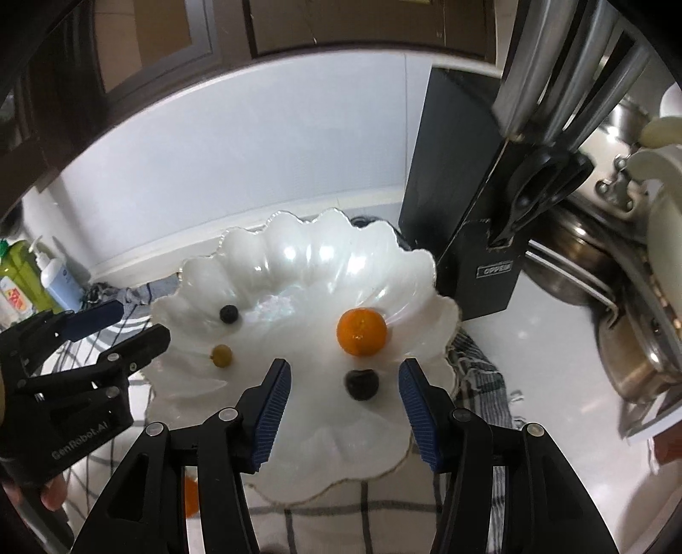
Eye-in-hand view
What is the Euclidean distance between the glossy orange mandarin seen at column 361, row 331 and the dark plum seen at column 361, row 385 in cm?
Around 4.5 cm
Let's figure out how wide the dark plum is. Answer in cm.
Around 2.9 cm
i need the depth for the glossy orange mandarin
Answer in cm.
Around 22.0 cm
